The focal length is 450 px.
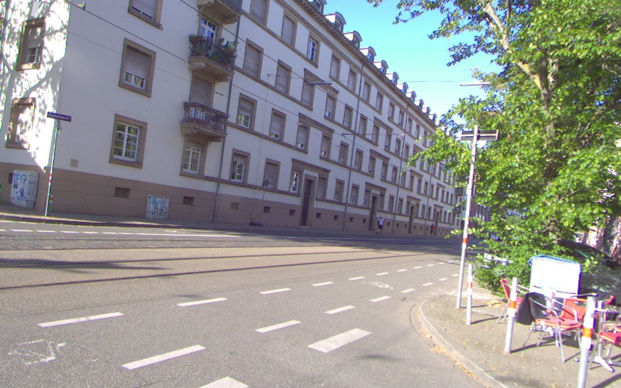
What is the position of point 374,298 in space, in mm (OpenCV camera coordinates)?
(1314, 2095, 9402)

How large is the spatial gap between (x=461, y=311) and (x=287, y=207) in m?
24.1

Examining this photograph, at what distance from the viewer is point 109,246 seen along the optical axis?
11.0 metres

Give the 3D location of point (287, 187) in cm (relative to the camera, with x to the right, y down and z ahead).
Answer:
(-165, -41, 3190)

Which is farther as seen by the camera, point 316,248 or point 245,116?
point 245,116

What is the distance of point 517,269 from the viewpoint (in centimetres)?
945

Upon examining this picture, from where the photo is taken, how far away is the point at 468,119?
394 inches

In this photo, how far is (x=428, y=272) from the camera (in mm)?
16043

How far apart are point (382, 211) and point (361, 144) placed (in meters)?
9.61

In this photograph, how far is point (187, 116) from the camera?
74.3ft

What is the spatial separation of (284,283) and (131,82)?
47.5 ft

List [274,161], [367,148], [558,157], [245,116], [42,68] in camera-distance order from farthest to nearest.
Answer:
[367,148] > [274,161] > [245,116] > [42,68] > [558,157]

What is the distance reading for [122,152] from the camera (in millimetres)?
19648

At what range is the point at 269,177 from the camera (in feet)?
98.7

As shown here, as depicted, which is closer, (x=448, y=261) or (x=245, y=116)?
(x=448, y=261)

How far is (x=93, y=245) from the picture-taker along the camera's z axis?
1089cm

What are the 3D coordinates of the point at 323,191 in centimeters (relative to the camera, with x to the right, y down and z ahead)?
(107, -17, 3728)

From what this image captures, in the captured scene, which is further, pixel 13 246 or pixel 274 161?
pixel 274 161

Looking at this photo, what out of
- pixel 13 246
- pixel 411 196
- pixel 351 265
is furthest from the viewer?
pixel 411 196

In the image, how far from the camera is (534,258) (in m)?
8.28

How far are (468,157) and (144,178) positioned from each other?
1592 centimetres

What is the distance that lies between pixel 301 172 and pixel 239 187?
752cm

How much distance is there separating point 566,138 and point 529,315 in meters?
4.07
